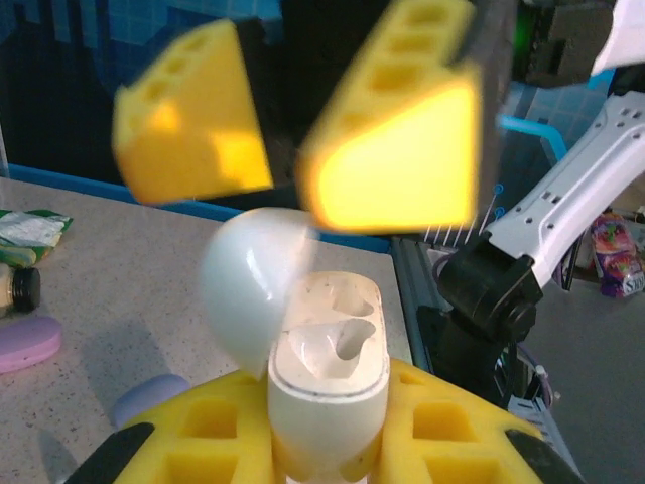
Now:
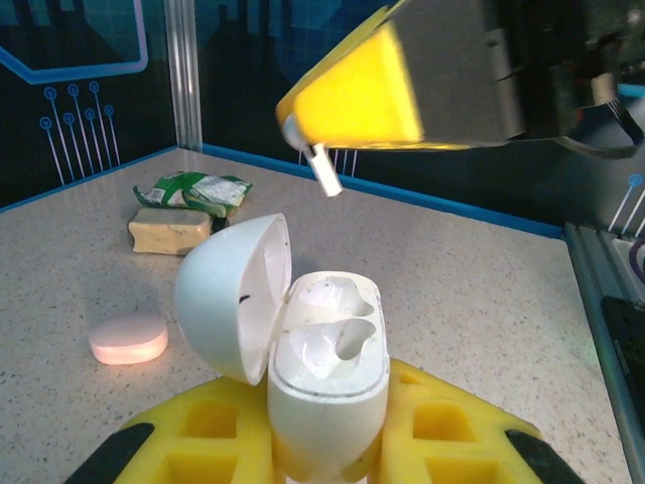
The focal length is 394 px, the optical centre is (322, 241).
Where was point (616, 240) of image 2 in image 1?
[430, 250]
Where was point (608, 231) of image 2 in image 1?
[424, 242]
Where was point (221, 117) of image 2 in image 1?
[30, 134]
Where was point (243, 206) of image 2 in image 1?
[62, 245]
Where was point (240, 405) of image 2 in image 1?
on the gripper
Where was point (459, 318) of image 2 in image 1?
hidden
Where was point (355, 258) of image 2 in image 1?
[194, 296]
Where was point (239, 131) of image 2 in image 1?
[56, 150]
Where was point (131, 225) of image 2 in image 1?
out of view
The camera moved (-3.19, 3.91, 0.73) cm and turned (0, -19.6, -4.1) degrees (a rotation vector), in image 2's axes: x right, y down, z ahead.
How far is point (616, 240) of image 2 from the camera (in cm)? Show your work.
Match in image 1: (430, 250)
Lens distortion: small
Without the rotation = (430, 250) rotated by (0, 19.6, 4.1) degrees = (596, 266)
Disparity in y = 266 - 240 = 26 px
Pixels from centre = 266 - 241 = 25 px
Depth = (focal length × move down - pixels from centre × move ahead) / disparity = (394 × 3.91 - 25 × 0.73) / 26 = (1540.54 - 18.25) / 26 = 1522.29 / 26 = 58.5 cm
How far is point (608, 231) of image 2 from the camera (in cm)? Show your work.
Match in image 1: (424, 242)
Lens distortion: small
Without the rotation = (424, 242) rotated by (0, 19.6, 4.1) degrees = (588, 256)
Disparity in y = 256 - 231 = 25 px
Pixels from centre = 256 - 241 = 15 px
Depth = (focal length × move down - pixels from centre × move ahead) / disparity = (394 × 3.91 - 15 × 0.73) / 25 = (1540.54 - 10.95) / 25 = 1529.59 / 25 = 61.2 cm
